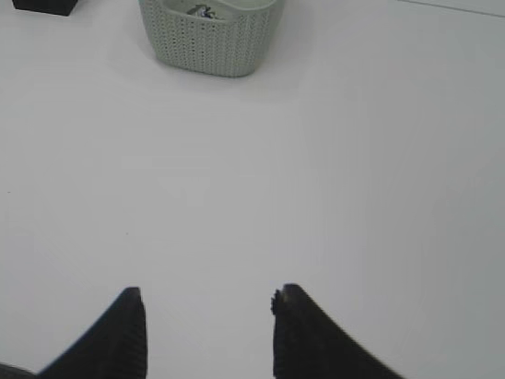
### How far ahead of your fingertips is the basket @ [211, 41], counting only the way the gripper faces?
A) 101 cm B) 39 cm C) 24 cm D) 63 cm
B

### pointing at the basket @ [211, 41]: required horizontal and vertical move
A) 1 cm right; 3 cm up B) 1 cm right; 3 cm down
A

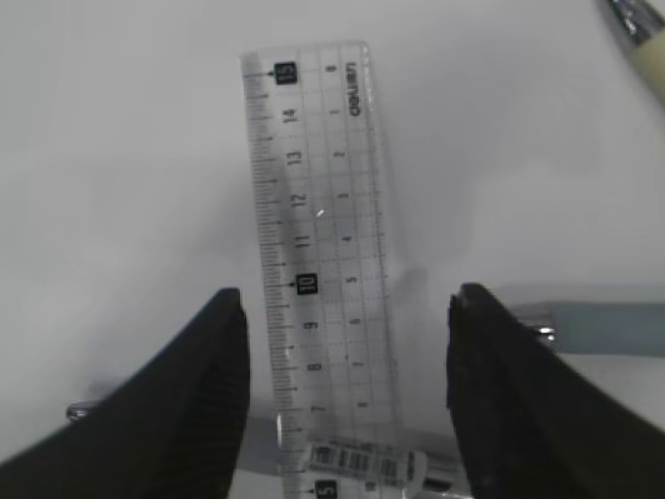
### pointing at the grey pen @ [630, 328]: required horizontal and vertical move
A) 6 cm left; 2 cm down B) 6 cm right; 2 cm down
B

